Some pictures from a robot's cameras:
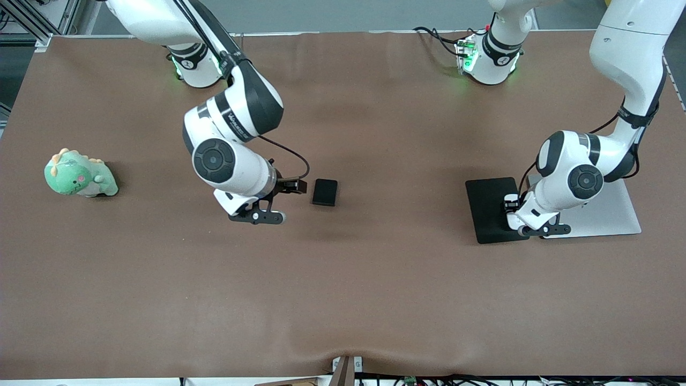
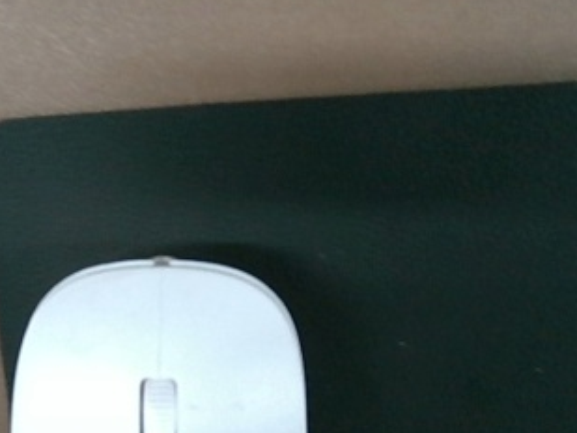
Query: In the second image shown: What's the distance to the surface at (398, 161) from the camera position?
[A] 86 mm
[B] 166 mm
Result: [B]
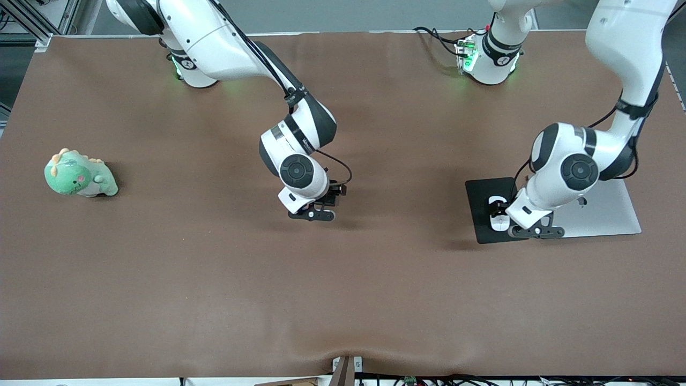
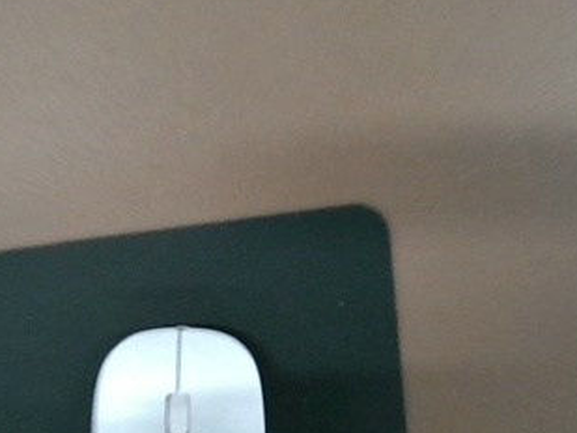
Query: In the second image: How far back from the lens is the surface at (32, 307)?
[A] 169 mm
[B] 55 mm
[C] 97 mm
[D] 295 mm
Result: [A]
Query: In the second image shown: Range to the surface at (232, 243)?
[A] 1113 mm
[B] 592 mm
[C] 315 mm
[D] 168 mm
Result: [D]
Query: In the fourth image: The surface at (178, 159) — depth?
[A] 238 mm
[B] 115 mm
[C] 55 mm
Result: [A]
